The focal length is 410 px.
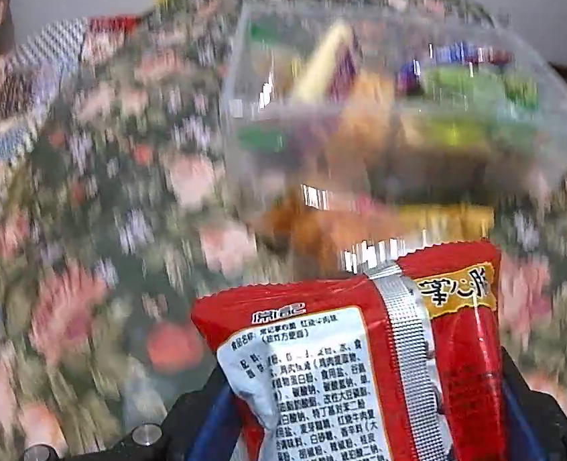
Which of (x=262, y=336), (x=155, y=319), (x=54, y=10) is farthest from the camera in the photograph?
(x=54, y=10)

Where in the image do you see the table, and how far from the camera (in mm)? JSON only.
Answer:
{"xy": [53, 284], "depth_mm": 227}

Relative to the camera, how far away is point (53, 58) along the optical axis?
0.848 meters

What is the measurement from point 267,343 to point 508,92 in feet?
0.846

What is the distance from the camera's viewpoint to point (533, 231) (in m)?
0.256

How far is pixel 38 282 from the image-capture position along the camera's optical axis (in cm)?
23.4

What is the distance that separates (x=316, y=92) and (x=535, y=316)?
191 millimetres

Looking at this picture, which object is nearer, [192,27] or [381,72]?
[381,72]

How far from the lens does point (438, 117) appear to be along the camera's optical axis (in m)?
0.223

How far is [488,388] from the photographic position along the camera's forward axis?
0.085m

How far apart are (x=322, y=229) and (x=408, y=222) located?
4.8 cm

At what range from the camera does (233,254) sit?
240 mm

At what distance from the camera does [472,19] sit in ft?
2.093

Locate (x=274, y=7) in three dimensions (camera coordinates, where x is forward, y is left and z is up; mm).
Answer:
(313, 15, 187)

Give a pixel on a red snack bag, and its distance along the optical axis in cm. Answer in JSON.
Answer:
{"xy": [367, 438], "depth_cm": 8.3}

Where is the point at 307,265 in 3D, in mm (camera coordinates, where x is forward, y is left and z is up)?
(212, -12, -18)

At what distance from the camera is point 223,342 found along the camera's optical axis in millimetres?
99

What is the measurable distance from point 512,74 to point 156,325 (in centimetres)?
35.3

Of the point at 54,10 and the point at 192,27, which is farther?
the point at 54,10
